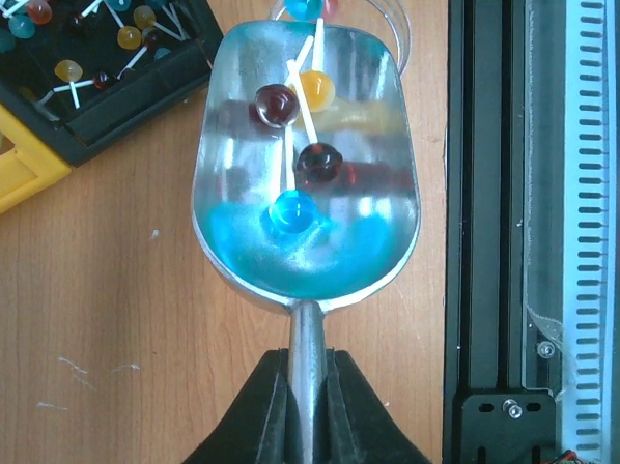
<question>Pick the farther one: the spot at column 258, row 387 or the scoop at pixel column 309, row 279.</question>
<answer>scoop at pixel column 309, row 279</answer>
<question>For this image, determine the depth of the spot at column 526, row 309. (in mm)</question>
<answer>294</answer>
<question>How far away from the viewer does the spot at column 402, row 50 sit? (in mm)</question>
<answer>291</answer>
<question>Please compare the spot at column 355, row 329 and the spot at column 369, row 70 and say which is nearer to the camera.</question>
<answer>spot at column 369, row 70</answer>
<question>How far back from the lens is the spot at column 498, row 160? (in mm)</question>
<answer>297</answer>
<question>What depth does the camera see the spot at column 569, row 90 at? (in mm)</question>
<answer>301</answer>
